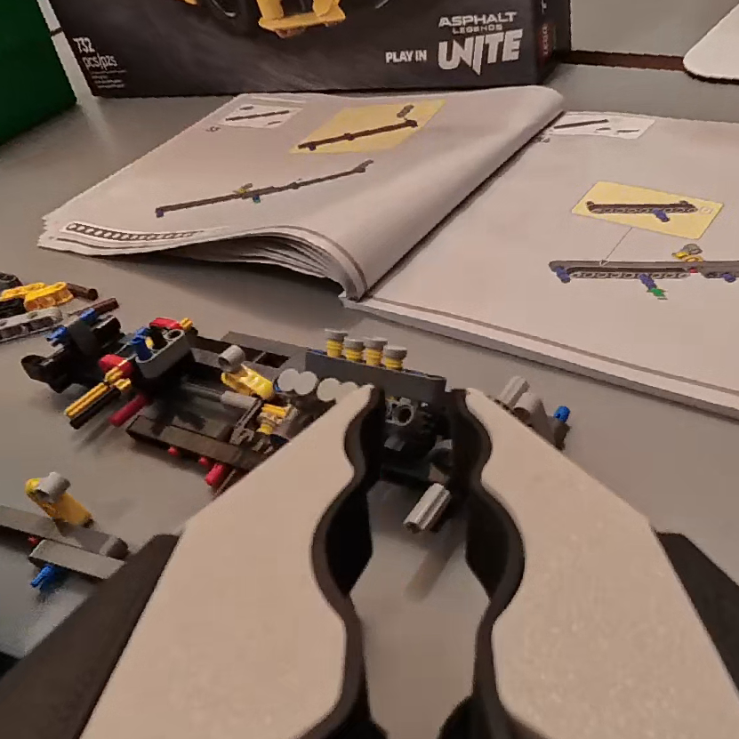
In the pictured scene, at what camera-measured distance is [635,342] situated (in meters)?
0.259

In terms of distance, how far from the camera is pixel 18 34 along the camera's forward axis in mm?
602

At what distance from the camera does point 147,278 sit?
0.395 m

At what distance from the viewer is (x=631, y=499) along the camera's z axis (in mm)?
209

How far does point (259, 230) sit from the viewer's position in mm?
336

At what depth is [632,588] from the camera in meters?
0.081
